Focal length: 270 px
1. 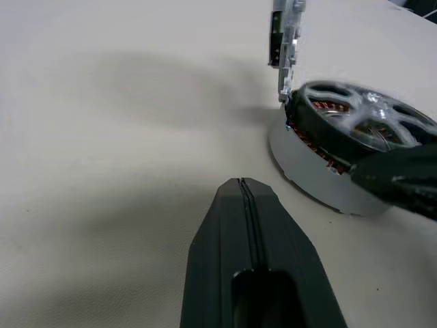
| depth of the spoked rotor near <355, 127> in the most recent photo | 13.9 cm |
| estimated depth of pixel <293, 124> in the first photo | 14.8 cm |
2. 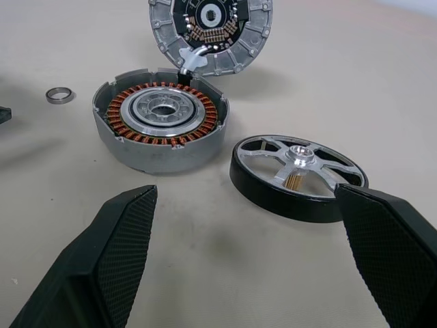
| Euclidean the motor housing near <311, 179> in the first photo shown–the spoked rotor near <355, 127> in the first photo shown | 3.6 cm |
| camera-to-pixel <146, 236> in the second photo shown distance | 9.2 cm |
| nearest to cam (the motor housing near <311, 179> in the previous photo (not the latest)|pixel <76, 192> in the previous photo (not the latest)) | pixel <76, 192> in the previous photo (not the latest) |
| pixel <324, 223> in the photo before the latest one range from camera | 14.1 cm |
